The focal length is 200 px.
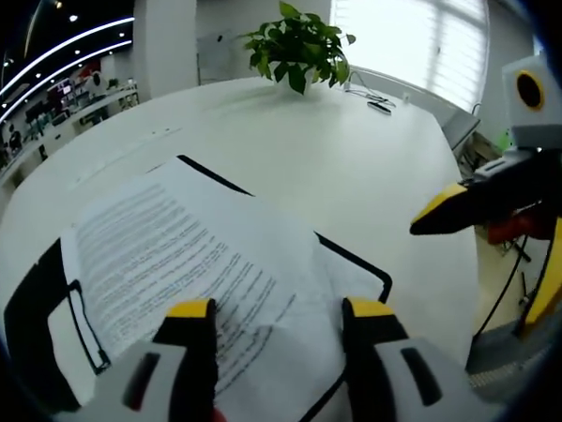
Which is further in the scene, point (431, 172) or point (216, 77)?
point (216, 77)

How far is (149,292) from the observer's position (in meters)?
0.115

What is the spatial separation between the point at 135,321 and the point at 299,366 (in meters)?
0.116

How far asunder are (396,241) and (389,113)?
2.203ft

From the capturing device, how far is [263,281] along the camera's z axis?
13.1cm

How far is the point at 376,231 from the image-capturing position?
188 mm

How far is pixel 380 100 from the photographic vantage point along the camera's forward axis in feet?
2.726

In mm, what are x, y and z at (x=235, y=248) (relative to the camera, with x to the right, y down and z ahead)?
(-36, 29, 152)

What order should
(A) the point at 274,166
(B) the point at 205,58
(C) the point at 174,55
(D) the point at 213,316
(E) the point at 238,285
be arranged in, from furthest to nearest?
(B) the point at 205,58, (C) the point at 174,55, (A) the point at 274,166, (E) the point at 238,285, (D) the point at 213,316

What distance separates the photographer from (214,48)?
218.0 cm

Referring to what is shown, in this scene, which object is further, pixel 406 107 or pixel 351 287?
pixel 406 107

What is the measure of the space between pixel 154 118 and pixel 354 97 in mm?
815

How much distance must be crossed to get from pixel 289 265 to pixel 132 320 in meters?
0.128

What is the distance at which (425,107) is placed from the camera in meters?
1.410

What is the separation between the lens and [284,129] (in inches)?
14.23

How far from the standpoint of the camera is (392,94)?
1556 mm

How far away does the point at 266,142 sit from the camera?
315 millimetres

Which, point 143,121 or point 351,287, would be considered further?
point 143,121

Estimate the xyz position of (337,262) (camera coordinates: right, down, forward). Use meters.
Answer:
(0.044, 0.040, 0.147)

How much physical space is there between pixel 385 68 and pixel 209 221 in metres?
2.307

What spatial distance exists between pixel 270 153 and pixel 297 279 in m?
0.206

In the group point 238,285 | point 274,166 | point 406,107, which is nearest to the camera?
point 238,285

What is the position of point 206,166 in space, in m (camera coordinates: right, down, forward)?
(-0.101, -0.061, 0.253)
